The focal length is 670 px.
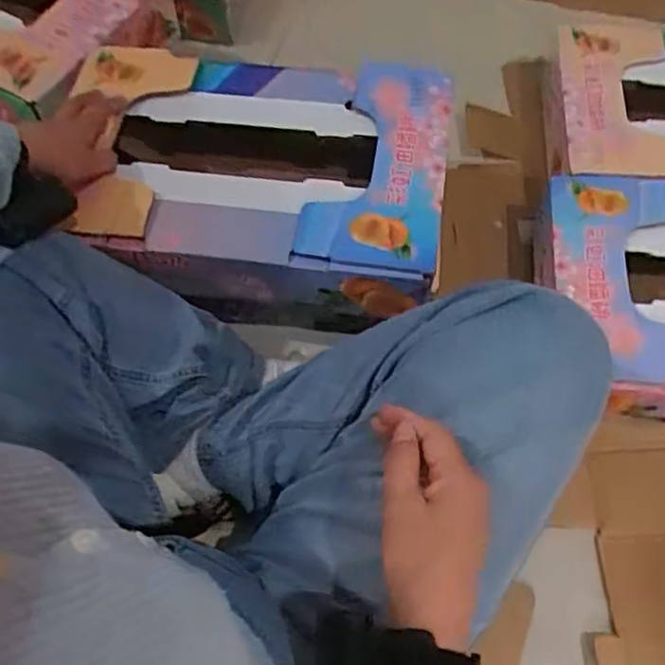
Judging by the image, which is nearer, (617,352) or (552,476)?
(552,476)

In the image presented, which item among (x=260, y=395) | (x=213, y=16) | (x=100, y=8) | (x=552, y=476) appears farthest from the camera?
(x=213, y=16)

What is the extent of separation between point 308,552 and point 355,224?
290 millimetres

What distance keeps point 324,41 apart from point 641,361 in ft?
2.293

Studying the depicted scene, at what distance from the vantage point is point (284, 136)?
686 millimetres

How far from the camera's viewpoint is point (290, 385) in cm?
59.1

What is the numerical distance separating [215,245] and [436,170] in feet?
0.724

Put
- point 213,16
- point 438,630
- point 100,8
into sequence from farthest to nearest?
1. point 213,16
2. point 100,8
3. point 438,630

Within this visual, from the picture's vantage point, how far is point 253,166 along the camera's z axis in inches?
29.01

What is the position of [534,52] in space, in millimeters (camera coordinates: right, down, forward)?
(280, -388, 928)

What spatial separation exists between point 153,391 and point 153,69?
33.6 cm

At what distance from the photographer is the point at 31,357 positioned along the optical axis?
1.746 feet

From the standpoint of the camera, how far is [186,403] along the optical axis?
1.974 ft

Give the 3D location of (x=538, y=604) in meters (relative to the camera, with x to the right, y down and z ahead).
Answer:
(0.199, 0.264, 0.649)

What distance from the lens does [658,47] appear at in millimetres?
823

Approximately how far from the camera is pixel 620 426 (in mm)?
715

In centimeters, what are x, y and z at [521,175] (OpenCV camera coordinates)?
(23.7, -19.7, 84.1)

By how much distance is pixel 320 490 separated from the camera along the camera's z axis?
50.0 cm

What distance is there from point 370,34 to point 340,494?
798 mm

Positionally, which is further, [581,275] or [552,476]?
[581,275]

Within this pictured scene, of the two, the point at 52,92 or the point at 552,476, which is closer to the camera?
the point at 552,476

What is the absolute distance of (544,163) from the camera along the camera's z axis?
2.683 ft

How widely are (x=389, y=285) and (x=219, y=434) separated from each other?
204mm
